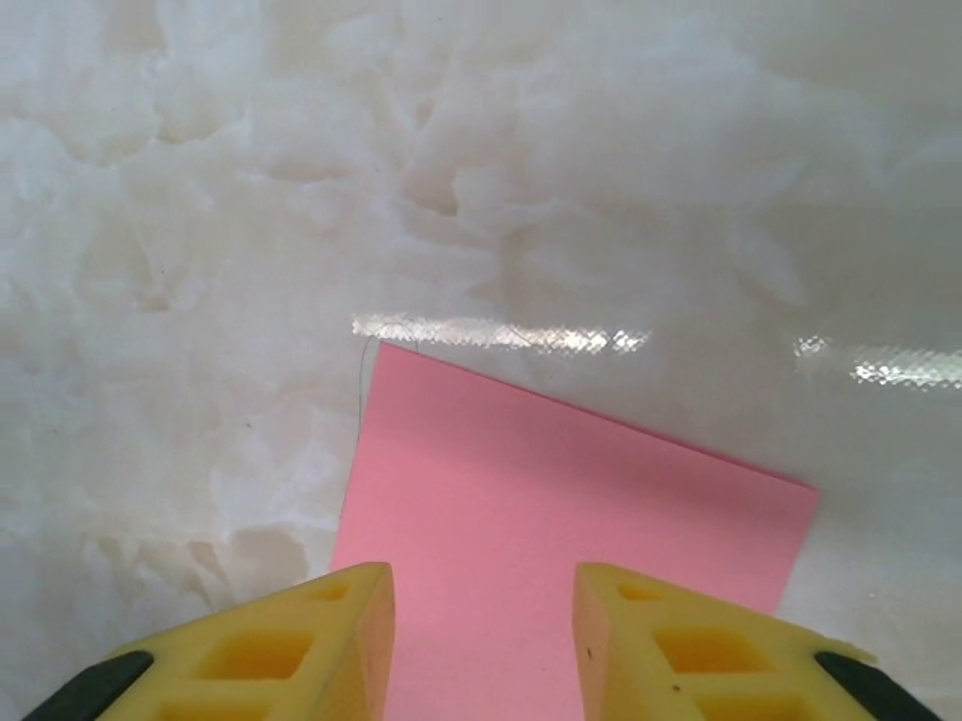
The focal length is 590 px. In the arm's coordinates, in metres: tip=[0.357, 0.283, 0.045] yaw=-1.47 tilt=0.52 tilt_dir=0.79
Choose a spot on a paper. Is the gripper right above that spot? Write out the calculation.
Paper: at (489, 487)
Going straight down, the gripper lands at: (541, 520)
Offset right in the image ~ -0.012 m
Offset up in the image ~ 0.006 m
Image right, in the arm's axes = (cos(yaw), sin(yaw)) = (cos(-1.47), sin(-1.47)) = (0.101, -0.995)
Image up, in the arm's axes = (-sin(yaw), cos(yaw)) = (0.995, 0.101)
Move = offset right * image right + offset up * image up = -0.012 * (0.101, -0.995) + 0.006 * (0.995, 0.101) = (0.005, 0.013) m
Target = tip + move = (0.357, 0.283) + (0.005, 0.013) = (0.362, 0.296) m
Distance to move = sqrt(0.005**2 + 0.013**2) = 0.014 m
Lined up (within 0.02 m)? 0.014 < 0.02, so yes
